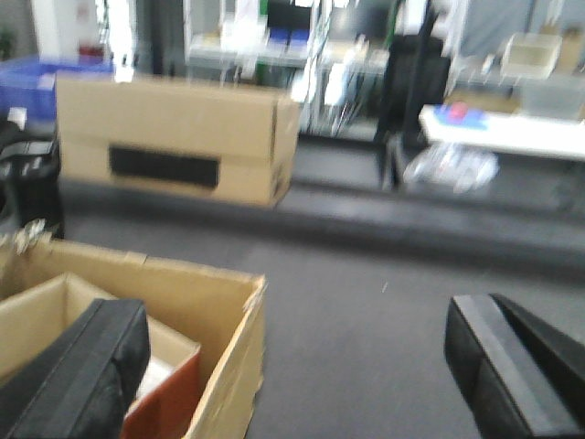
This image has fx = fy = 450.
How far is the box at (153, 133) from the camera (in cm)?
97.8
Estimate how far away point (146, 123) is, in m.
0.94
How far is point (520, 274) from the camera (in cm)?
90.1
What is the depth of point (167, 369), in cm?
43.4
